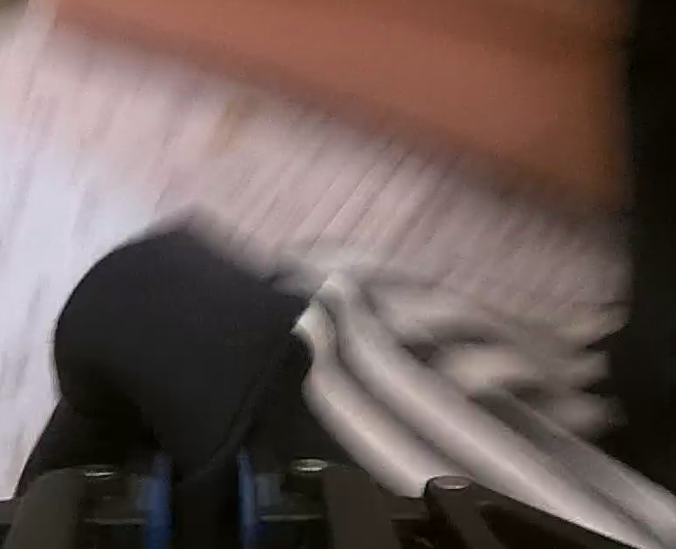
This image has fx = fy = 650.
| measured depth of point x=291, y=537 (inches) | 3.4 |
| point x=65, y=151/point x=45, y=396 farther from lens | point x=65, y=151 |
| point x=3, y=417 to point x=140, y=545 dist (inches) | 6.6 |
